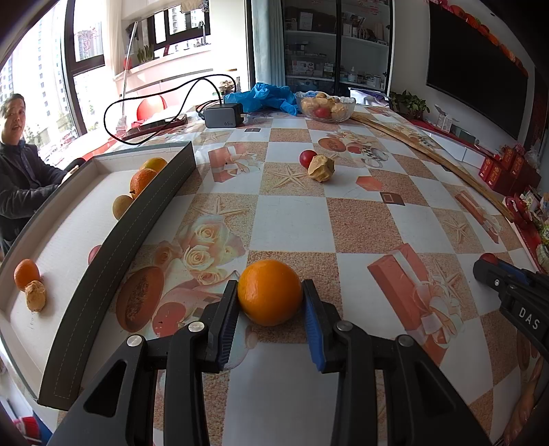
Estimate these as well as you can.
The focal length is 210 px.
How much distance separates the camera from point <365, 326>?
I'd say 4.2 inches.

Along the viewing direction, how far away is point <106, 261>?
Looks like 4.5 inches.

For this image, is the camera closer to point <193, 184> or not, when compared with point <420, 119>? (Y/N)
Y

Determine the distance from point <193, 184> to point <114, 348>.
I'd say 6.8 inches.

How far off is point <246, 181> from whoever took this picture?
Looks like 8.2 inches.

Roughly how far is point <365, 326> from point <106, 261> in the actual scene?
It comes to 6.8 inches.

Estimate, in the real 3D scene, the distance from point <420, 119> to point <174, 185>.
The distance is about 91.8 inches.

